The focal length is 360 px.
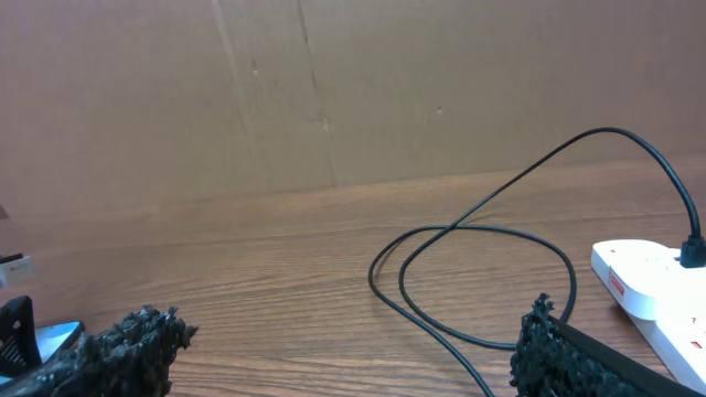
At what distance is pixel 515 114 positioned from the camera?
21.85 inches

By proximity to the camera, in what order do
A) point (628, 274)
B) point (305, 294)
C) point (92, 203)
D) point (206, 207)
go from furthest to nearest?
point (92, 203)
point (206, 207)
point (305, 294)
point (628, 274)

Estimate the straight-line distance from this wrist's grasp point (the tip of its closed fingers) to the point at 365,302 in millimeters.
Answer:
286

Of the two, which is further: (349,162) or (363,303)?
(349,162)

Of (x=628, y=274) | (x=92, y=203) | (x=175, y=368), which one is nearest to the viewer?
(x=628, y=274)

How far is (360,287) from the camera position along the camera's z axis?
1.292 feet

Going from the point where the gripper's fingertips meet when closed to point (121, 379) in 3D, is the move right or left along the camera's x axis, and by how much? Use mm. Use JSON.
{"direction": "left", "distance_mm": 48}

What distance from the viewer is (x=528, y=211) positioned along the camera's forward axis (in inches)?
18.35

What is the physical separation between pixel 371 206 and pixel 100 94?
556 mm

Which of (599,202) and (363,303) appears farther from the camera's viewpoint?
(599,202)

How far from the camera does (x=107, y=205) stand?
2.563 feet

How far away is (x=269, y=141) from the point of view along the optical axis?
0.649 m

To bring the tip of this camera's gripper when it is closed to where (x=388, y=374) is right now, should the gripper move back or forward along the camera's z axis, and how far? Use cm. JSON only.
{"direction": "forward", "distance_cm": 19.5}

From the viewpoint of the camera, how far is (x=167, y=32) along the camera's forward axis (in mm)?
598

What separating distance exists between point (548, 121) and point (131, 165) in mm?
774

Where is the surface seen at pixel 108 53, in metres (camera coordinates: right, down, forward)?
(-0.430, -0.256, 0.632)

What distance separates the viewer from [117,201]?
771 millimetres

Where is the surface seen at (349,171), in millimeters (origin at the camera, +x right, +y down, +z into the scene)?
(-1, -46, 646)

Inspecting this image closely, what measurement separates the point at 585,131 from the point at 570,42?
0.447 feet

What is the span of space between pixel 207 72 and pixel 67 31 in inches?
10.49

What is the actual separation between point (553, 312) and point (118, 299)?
0.501 meters

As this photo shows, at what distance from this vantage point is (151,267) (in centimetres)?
51.6

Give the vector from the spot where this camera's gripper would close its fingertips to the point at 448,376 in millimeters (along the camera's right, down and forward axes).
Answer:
(77, 106, 183)

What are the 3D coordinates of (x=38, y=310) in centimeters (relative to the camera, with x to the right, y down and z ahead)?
(-41.3, 15.0, 47.0)

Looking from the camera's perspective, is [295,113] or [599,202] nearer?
[599,202]

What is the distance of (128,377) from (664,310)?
326 mm

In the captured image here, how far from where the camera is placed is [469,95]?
1.823ft
